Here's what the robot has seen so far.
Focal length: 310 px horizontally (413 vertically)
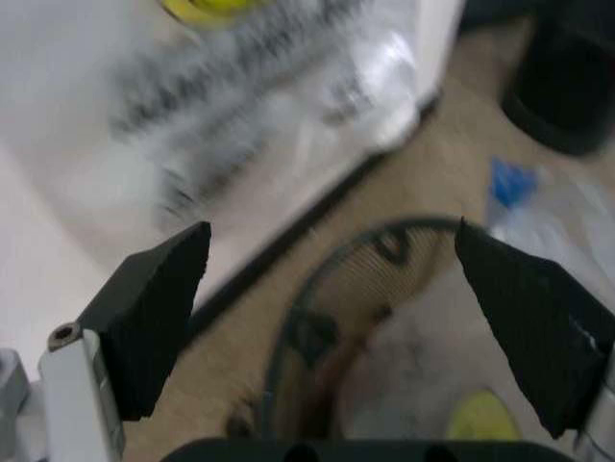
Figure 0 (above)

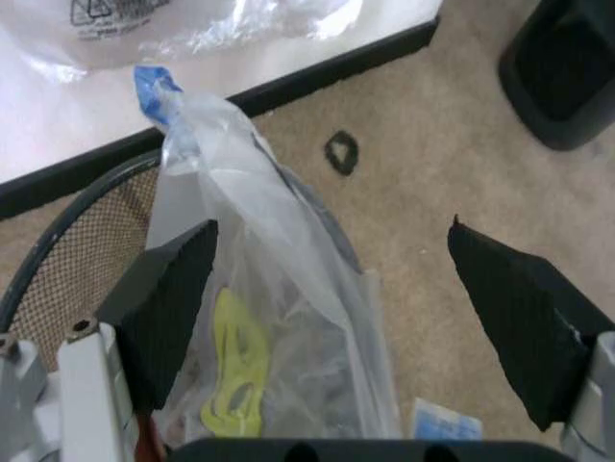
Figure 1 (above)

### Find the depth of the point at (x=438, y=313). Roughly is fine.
488 mm.

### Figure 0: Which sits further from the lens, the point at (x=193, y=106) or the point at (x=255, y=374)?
The point at (x=255, y=374).

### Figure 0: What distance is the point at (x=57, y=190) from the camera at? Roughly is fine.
196 mm.

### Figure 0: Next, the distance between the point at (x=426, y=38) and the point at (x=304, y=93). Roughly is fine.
399 mm.

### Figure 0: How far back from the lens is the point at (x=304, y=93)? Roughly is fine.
298 mm.

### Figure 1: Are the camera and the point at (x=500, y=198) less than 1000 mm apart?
Yes.

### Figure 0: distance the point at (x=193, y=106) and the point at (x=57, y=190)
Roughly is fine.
96 mm.

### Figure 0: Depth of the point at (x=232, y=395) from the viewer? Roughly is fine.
410 mm.

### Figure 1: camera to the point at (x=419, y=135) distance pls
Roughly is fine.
595 mm.

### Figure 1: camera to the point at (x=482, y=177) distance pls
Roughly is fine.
584 mm.

